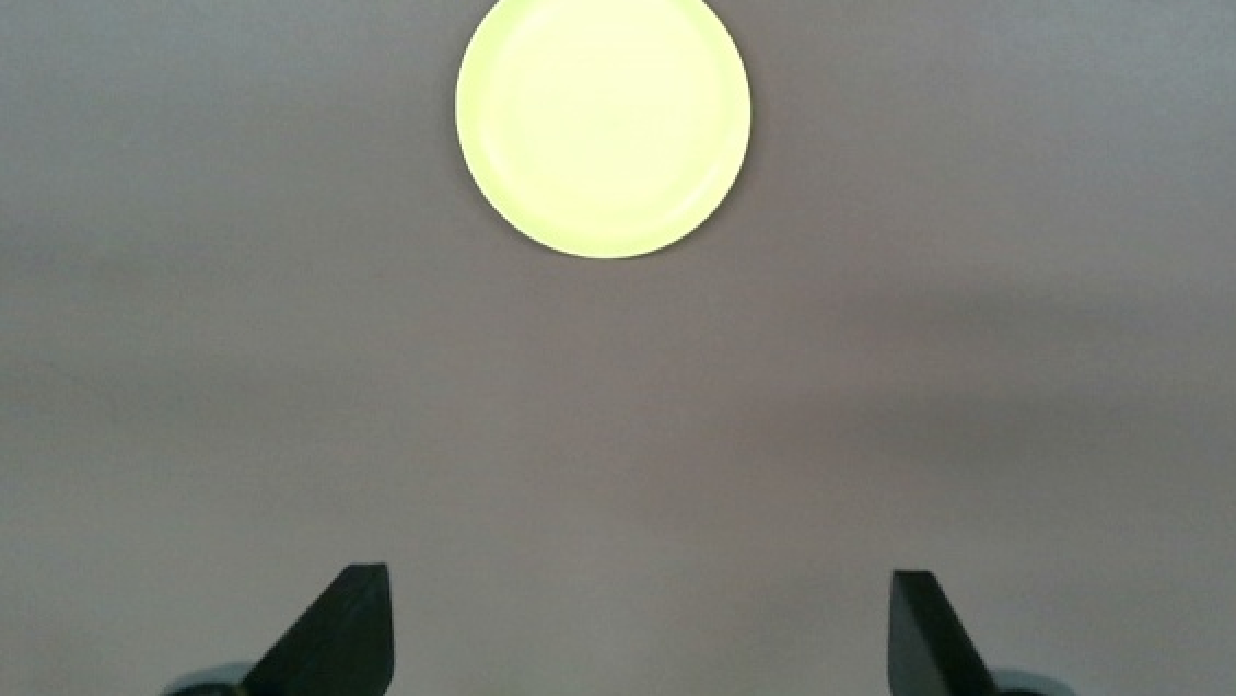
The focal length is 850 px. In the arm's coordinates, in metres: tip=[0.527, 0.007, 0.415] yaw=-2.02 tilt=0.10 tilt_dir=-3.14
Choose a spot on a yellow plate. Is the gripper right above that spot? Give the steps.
Yellow plate: pixel (600, 84)
Spot straight below the gripper: (654, 246)
Error right in the picture ≈ -0.032 m
Error up in the picture ≈ 0.104 m
Picture right, in the arm's axes = (cos(yaw), sin(yaw)) = (cos(-2.02), sin(-2.02)) = (-0.434, -0.901)
Picture up, in the arm's axes = (-sin(yaw), cos(yaw)) = (0.901, -0.434)
Move = error right * picture right + error up * picture up = -0.032 * (-0.434, -0.901) + 0.104 * (0.901, -0.434) = (0.108, -0.016) m
New position = tip + move = (0.527, 0.007) + (0.108, -0.016) = (0.635, -0.009) m
Length of the move = sqrt(0.108^2 + (-0.016)^2) = 0.109 m
Lined up (within 0.02 m)? 0.109 >= 0.02, so no
